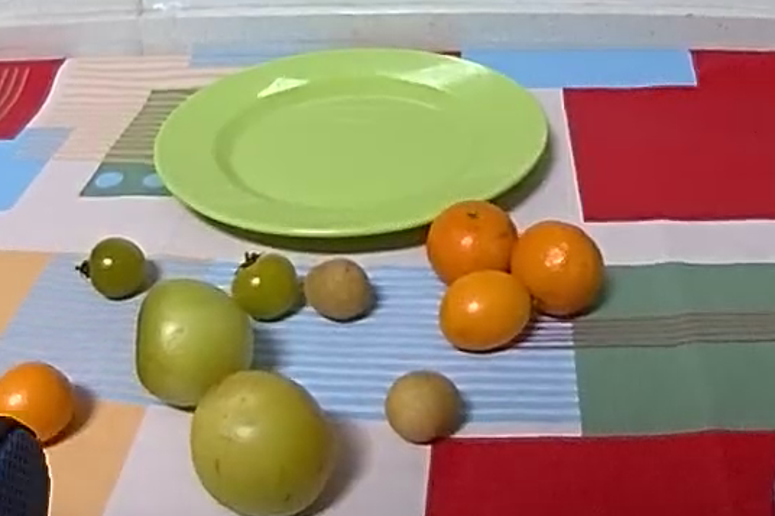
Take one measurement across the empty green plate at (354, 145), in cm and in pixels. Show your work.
True size ~ 21.8 cm
Opposite edges: (153, 156), (550, 134)
Size in pixels = sqrt((550 - 153)**2 + (156 - 134)**2) = 398 px
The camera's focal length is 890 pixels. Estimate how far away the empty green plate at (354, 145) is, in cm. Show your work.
Distance = focal length * true size / size in pixels = 890 * 21.8 / 398 = 48.7 cm
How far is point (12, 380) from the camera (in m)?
0.306
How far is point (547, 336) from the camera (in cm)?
36.4
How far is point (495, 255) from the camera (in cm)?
37.9
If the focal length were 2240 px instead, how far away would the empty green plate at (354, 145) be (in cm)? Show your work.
Distance = focal length * true size / size in pixels = 2240 * 21.8 / 398 = 122.7 cm
